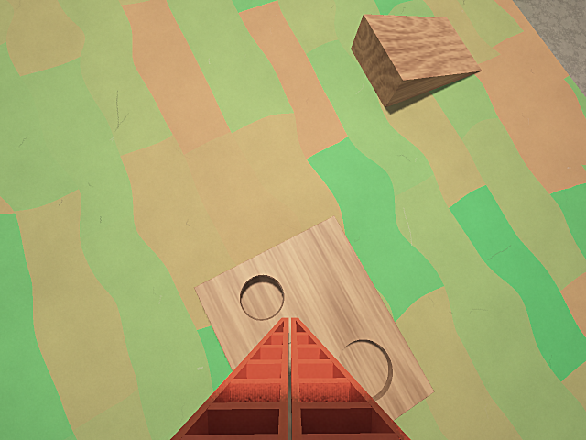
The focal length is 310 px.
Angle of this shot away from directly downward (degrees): 15 degrees
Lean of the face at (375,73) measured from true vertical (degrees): 0 degrees
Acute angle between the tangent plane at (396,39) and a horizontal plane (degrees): 18 degrees
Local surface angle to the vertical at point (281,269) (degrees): 90 degrees
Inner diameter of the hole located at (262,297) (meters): 0.03 m
